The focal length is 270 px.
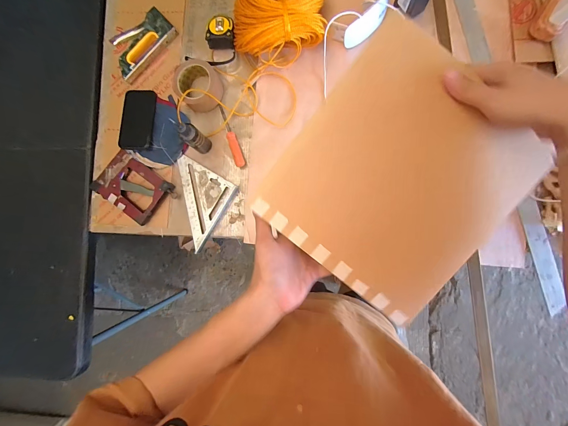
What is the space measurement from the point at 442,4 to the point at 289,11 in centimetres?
36.1

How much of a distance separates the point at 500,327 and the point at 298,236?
1525 mm

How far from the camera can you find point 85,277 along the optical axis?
2.300 ft

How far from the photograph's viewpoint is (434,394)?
1.014ft

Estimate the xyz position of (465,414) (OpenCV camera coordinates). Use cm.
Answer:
(19.3, 21.4, 28.5)

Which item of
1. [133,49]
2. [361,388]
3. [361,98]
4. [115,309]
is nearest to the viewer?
[361,388]

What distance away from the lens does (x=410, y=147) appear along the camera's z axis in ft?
1.229

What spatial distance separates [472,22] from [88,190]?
3.278ft

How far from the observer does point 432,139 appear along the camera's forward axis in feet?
1.164

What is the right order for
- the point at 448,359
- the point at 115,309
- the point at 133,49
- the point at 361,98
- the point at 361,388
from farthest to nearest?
the point at 115,309 > the point at 448,359 > the point at 133,49 > the point at 361,98 > the point at 361,388

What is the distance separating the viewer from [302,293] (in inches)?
13.22

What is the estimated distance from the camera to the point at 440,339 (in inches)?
50.98

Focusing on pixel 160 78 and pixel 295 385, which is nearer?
pixel 295 385

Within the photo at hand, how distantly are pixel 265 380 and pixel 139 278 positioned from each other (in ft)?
4.587

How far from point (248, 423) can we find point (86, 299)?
0.676 m

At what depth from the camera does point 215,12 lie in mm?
669

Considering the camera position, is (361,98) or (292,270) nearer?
(292,270)

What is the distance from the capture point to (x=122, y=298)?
145.3cm

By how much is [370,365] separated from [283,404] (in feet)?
0.423

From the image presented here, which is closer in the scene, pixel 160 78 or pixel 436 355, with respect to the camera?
pixel 160 78

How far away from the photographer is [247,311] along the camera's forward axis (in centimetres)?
31.0

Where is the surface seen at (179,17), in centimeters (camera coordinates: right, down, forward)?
(-25.9, -48.5, 66.6)

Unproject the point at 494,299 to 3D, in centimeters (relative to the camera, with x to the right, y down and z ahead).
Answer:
(102.9, 42.3, 131.2)
